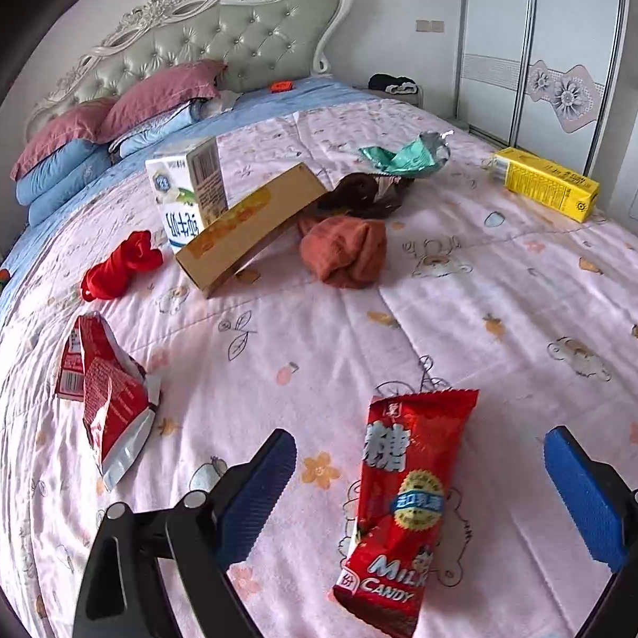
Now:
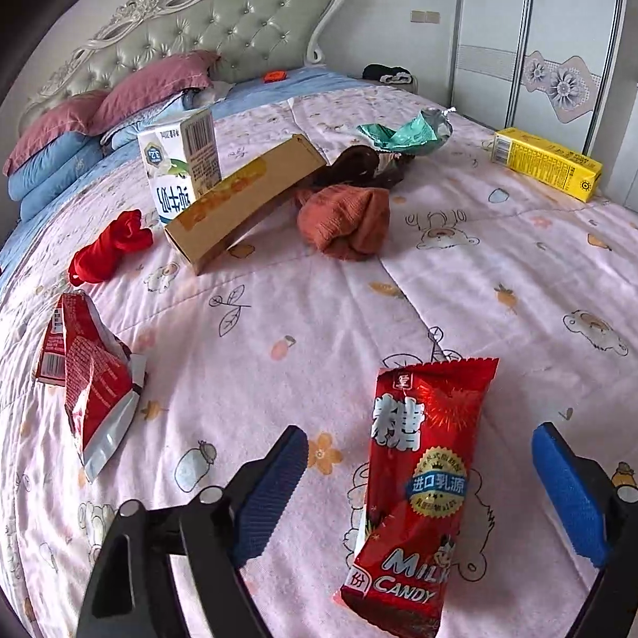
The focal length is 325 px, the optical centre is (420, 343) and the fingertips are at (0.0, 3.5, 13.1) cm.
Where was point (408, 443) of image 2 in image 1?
[395, 465]
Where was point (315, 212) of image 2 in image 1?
[315, 243]
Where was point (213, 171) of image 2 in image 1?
[219, 198]
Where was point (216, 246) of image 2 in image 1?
[224, 274]
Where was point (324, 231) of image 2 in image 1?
[324, 263]
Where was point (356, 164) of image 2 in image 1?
[356, 191]
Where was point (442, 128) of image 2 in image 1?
[440, 152]
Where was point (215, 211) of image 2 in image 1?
[222, 240]
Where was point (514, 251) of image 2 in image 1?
[506, 279]
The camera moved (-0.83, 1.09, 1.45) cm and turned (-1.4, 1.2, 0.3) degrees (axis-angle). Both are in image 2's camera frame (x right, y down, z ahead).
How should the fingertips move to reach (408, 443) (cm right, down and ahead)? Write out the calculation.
In image 1: (395, 465)
Lens distortion: too large to triangulate
Depth by eye ≈ 10.7 cm
Right of the camera = (x - centre x) * depth / focal length = (408 - 420) * 10.7 / 325 = -0.4 cm
Down from the camera = (y - centre y) * depth / focal length = (443 - 343) * 10.7 / 325 = 3.3 cm
From the fingertips = (right, down, depth) - fingertips = (-0.4, 3.3, 10.7) - (0.0, 3.5, 13.1) = (-0.4, -0.2, -2.4) cm
If I closed now, would that point be between the fingertips? yes
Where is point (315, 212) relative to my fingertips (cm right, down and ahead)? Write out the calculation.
In image 1: (315, 243)
Lens distortion: too large to triangulate
Depth by eye ≈ 17.9 cm
Right of the camera ≈ -6.4 cm
Down from the camera ≈ -8.0 cm
From the fingertips = (right, down, depth) - fingertips = (-6.4, -8.0, 17.9) - (0.0, 3.5, 13.1) = (-6.4, -11.5, 4.8) cm
If I closed now, would that point be between the fingertips? no
